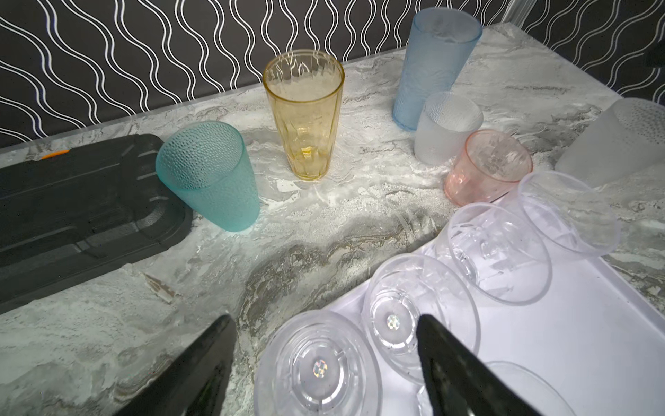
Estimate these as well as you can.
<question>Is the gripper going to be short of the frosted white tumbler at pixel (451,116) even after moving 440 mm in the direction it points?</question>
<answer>No</answer>
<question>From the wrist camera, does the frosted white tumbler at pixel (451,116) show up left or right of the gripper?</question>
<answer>Right</answer>
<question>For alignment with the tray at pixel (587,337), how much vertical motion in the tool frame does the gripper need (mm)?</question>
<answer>Down 144 mm</answer>
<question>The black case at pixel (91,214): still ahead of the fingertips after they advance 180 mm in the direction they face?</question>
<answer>No</answer>
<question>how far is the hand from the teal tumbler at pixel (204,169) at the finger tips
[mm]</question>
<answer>228 mm</answer>
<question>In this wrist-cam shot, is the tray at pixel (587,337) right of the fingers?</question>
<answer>Yes</answer>
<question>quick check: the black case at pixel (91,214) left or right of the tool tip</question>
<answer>Left</answer>
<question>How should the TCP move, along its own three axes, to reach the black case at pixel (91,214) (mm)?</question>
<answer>Left 240 mm, down 34 mm, forward 141 mm</answer>
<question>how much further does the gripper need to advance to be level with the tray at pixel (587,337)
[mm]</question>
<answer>92 mm</answer>
